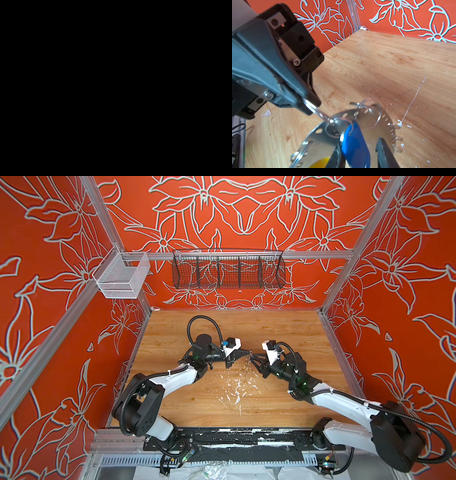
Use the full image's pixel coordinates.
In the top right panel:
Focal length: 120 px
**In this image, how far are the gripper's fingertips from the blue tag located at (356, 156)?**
Looks like 13 mm.

